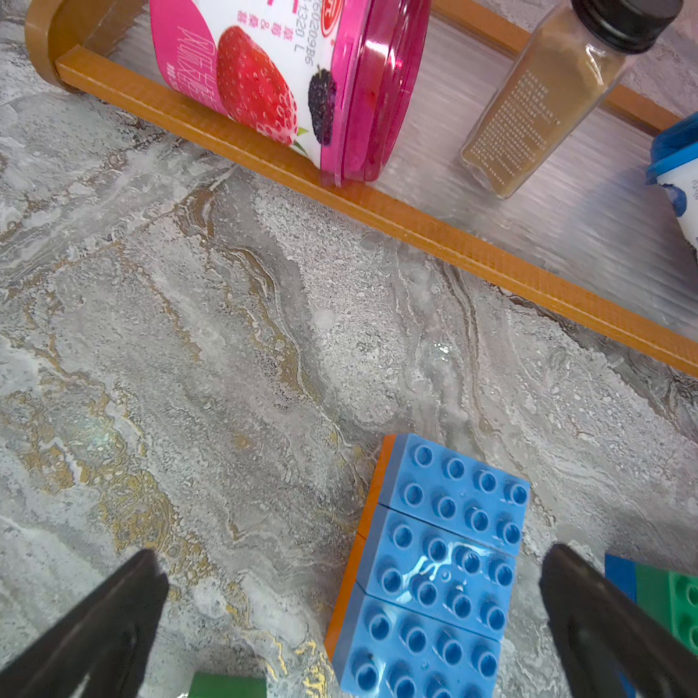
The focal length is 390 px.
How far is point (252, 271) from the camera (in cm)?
21.8
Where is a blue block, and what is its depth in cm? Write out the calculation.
Location: (460, 495)
Edges: (388, 465), (523, 519)
Apparent span = √((523 − 388)² + (519 − 465)²) = 145 px
Physical span ≈ 6.6 cm
Distance from the camera = focal length × physical span ÷ apparent span = 390 × 6.6 ÷ 145 = 17.8 cm
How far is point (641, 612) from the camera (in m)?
0.07
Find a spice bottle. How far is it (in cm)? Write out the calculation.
Location: (581, 49)
Edges: (528, 42), (596, 105)
Apparent span = √((596 − 528)² + (105 − 42)²) = 93 px
Physical span ≈ 4.1 cm
Distance from the camera = focal length × physical span ÷ apparent span = 390 × 4.1 ÷ 93 = 17.2 cm
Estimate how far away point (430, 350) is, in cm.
23.1
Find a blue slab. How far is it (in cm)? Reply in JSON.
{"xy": [395, 648], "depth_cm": 15.5}
